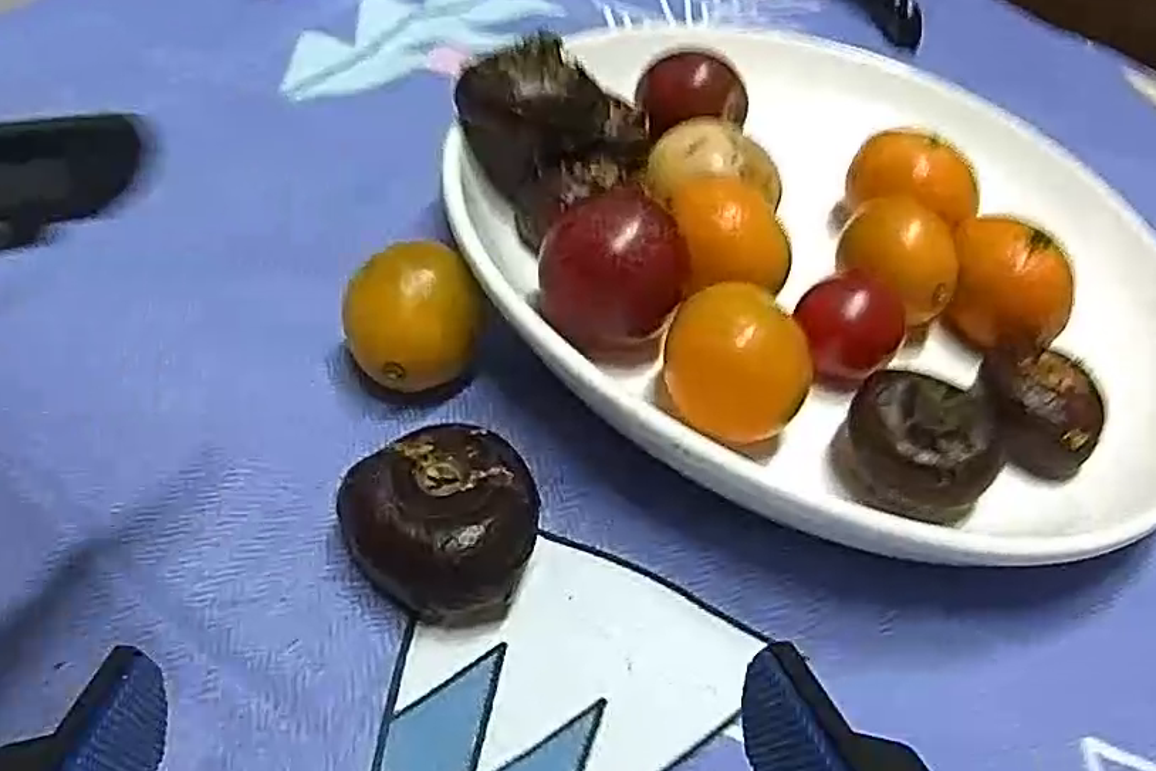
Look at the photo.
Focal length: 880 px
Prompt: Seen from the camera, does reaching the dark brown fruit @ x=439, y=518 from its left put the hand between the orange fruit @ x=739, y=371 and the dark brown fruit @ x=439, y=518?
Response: no

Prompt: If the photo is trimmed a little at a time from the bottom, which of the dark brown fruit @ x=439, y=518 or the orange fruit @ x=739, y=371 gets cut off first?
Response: the dark brown fruit

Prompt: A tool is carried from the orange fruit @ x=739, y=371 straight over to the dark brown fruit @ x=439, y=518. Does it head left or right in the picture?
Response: left

